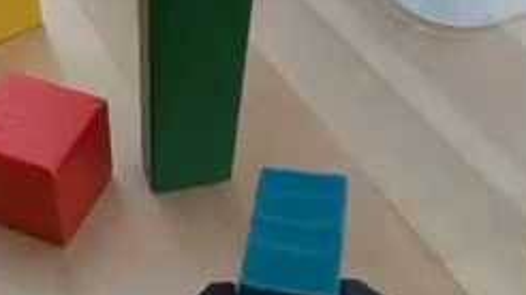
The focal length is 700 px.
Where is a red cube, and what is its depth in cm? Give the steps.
Position in the image: (31, 140)
Opposite edges: (7, 225), (54, 83)
Apparent size = sqrt((54 - 7)^2 + (225 - 83)^2) = 150 px
Actual size: about 4.0 cm
Distance from the camera = focal length * actual size / apparent size = 700 * 4.0 / 150 = 18.7 cm
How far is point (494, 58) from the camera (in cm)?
25.2
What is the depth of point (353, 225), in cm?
19.6
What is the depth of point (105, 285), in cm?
17.9
